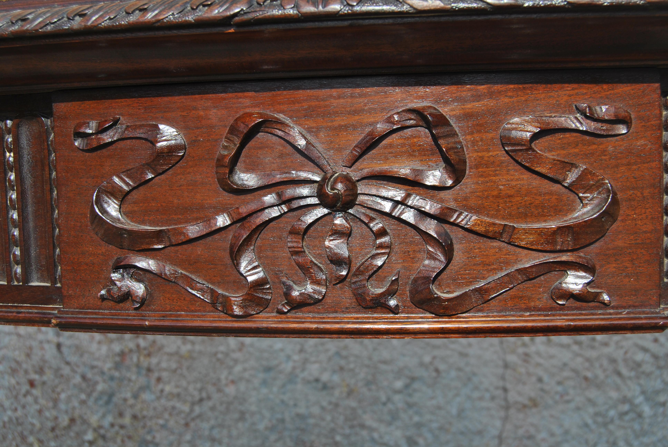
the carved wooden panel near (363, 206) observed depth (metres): 0.316
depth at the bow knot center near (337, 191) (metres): 0.309
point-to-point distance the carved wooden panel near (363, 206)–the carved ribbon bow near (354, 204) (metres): 0.004
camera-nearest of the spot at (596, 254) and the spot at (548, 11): spot at (548, 11)
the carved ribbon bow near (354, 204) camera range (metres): 0.316
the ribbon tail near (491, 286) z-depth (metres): 0.312
